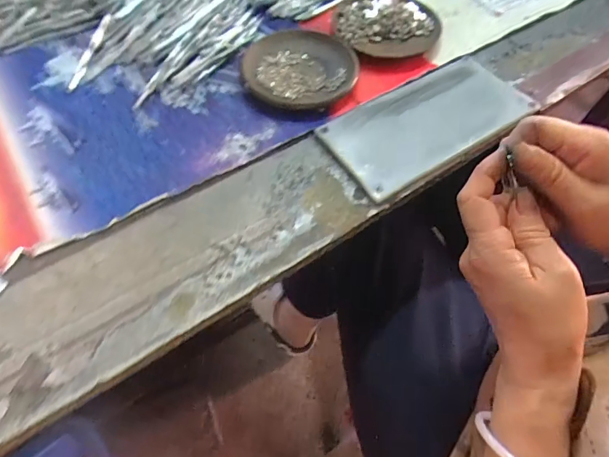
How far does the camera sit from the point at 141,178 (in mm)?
361

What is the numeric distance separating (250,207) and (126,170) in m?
0.119

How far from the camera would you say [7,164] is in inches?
14.18

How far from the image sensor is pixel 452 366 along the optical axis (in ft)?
1.297

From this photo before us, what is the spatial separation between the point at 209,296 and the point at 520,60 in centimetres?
40.8

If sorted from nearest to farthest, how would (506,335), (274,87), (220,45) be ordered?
1. (506,335)
2. (274,87)
3. (220,45)

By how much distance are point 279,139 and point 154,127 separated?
0.119 meters

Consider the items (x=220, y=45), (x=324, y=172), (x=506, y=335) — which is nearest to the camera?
(x=506, y=335)

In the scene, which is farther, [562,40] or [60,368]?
[562,40]

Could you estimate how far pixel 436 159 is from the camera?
14.56 inches

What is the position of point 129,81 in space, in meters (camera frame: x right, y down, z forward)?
(-0.180, -0.151, 0.429)

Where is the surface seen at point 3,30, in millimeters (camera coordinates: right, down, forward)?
(-322, -212, 444)

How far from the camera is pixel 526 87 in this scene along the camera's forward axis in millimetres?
427

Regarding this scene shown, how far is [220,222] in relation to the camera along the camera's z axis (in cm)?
33.9

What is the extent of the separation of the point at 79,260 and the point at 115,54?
0.245 metres

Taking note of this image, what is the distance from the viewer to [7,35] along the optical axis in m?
0.442

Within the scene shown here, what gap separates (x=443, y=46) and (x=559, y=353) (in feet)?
1.029

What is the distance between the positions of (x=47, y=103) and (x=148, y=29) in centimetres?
13.6

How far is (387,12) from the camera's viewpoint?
0.456m

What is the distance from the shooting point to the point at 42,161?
365 mm

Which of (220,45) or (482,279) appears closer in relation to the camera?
(482,279)

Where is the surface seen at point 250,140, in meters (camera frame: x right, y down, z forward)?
(-0.049, -0.081, 0.384)
